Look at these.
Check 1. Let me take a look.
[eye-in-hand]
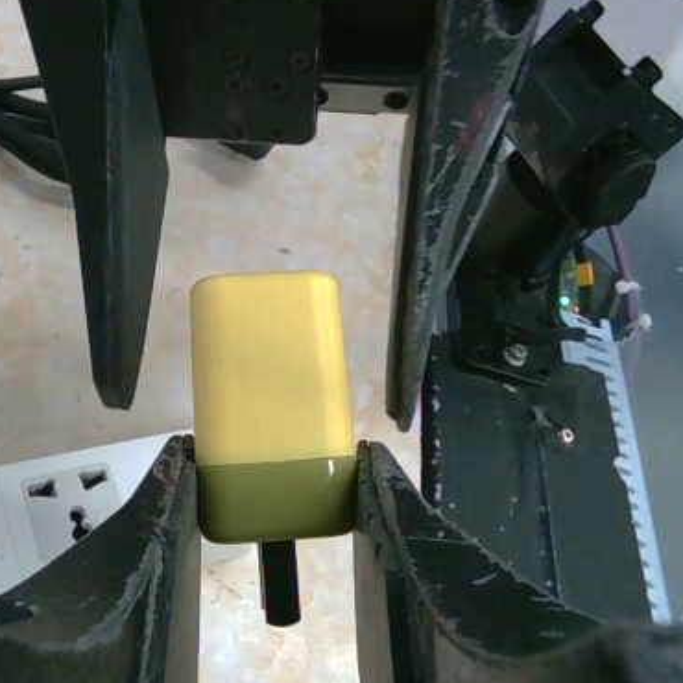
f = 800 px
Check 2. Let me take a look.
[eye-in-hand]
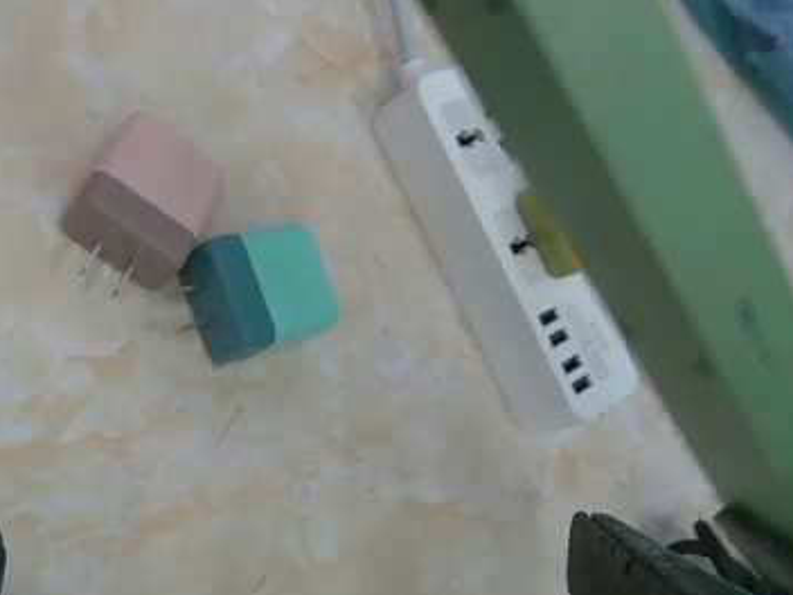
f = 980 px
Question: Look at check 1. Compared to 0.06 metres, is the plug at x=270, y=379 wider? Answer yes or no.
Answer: no

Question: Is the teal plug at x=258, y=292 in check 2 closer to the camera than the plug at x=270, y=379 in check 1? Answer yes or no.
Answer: no

